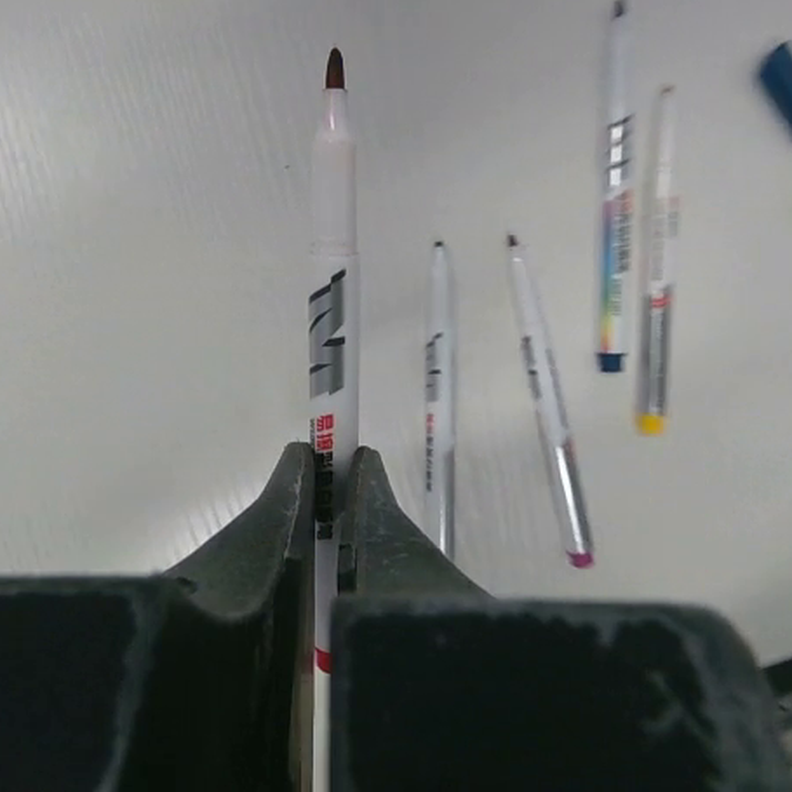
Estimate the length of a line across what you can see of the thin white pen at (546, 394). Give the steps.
Real size ≈ 13.3 cm
Opposite edges: (513, 236), (583, 568)
Size in pixels = √((583 − 513)² + (568 − 236)²) = 339 px
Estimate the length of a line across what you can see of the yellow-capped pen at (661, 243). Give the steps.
Real size ≈ 13.1 cm
Opposite edges: (649, 434), (671, 88)
Size in pixels = √((671 − 649)² + (434 − 88)²) = 347 px
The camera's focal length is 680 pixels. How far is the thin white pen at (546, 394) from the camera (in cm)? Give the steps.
Depth = focal length × real size ÷ size in pixels = 680 × 13.3 ÷ 339 = 26.7 cm
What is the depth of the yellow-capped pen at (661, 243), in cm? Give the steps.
Depth = focal length × real size ÷ size in pixels = 680 × 13.1 ÷ 347 = 25.7 cm
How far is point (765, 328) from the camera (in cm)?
27.6
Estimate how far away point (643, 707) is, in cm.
3.1
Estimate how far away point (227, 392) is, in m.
0.24
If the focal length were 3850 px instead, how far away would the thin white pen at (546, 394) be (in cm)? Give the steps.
Depth = focal length × real size ÷ size in pixels = 3850 × 13.3 ÷ 339 = 151.0 cm
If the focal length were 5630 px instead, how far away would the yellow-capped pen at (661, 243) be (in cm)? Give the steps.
Depth = focal length × real size ÷ size in pixels = 5630 × 13.1 ÷ 347 = 212.5 cm
